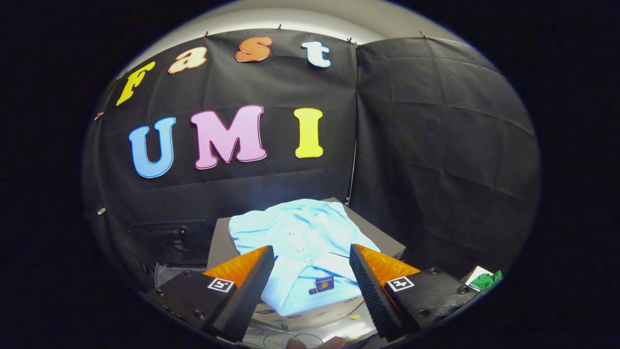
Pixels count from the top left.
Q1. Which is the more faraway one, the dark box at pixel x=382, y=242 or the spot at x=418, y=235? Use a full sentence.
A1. Comparing the dark box at pixel x=382, y=242 with the spot at x=418, y=235, the object at greater depth is the spot at x=418, y=235.

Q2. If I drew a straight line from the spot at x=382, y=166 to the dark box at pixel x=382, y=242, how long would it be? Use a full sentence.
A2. The vector from the spot at x=382, y=166 to the dark box at pixel x=382, y=242 has a length of 0.667 m.

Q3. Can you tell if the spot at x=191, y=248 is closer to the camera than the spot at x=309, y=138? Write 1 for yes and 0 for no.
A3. 1

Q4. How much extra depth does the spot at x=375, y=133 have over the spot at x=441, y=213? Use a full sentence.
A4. From the viewpoint, the spot at x=375, y=133 is farther than the spot at x=441, y=213 by approximately 0.256 m.

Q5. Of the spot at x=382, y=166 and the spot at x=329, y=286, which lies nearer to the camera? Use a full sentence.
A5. Of the spot at x=382, y=166 and the spot at x=329, y=286, the camera is closer to the spot at x=329, y=286.

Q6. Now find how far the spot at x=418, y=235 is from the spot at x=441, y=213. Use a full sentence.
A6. The distance from the spot at x=441, y=213 to the spot at x=418, y=235 is 0.212 m.

